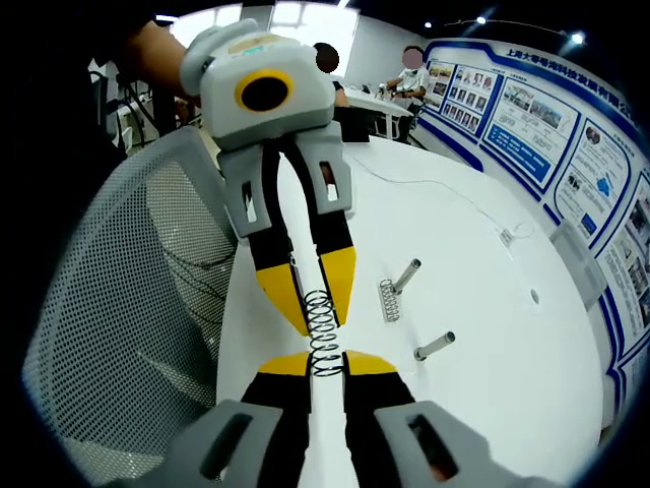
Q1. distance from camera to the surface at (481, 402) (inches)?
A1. 6.6 inches

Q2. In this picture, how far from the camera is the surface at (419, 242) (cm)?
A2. 34.0 centimeters

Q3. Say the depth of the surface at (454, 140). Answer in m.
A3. 2.544 meters

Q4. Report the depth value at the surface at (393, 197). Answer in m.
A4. 0.419 meters

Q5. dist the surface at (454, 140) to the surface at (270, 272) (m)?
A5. 3.553 meters

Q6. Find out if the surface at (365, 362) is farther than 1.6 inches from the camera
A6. yes

